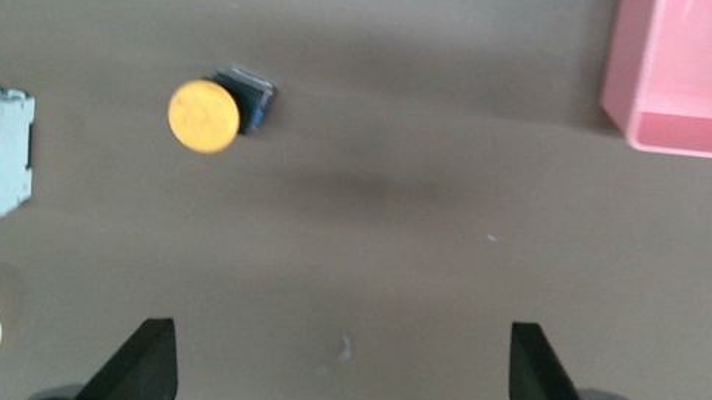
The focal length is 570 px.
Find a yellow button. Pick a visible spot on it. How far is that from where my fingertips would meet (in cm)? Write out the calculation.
Where the fingertips would meet: at (348, 337), depth ≈ 16.4 cm
Yellow button: at (203, 112), depth ≈ 30.7 cm
Forward = object depth − fingertip depth = 30.7 − 16.4 = 14.3 cm
Right of the fingertips ≈ -8.8 cm
Down from the fingertips ≈ -6.9 cm
Total distance = √(forward² + right² + down²) = √(14.3² + (-8.8)² + (-6.9)²) = 18.2 cm
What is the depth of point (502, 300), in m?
0.421
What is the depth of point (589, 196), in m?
0.400
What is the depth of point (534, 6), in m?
0.368
